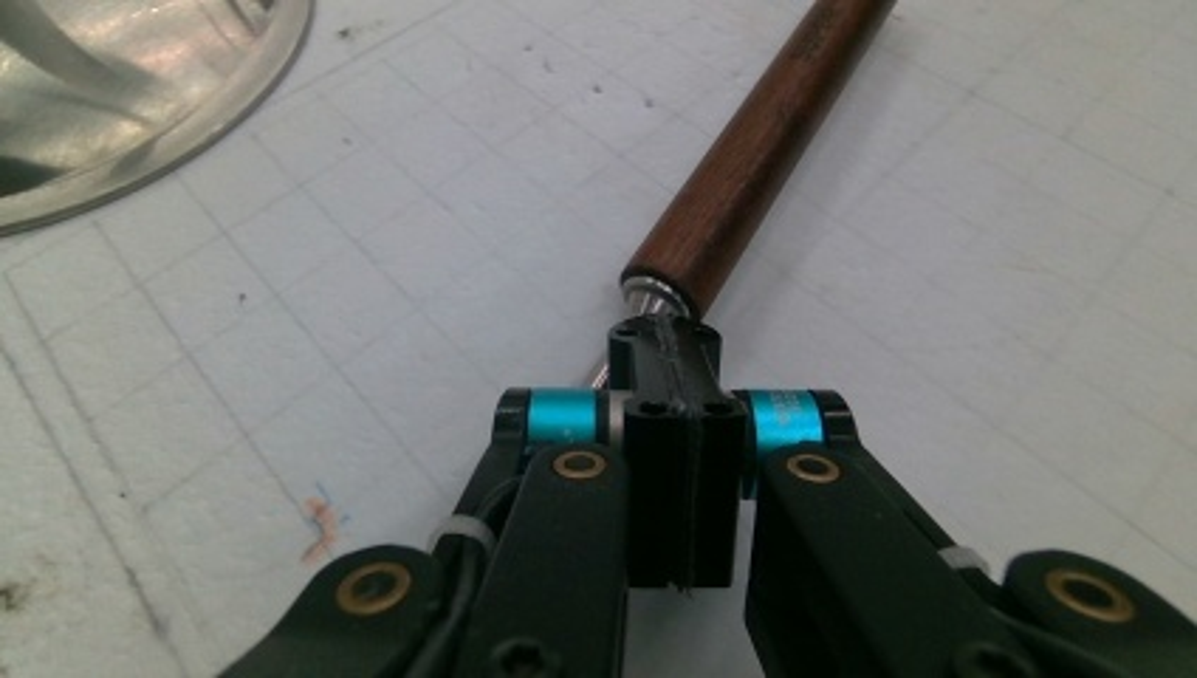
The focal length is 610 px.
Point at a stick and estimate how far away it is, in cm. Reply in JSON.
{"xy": [758, 151], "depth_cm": 11.6}
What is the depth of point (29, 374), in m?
0.113
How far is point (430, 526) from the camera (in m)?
0.097
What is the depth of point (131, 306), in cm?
12.1
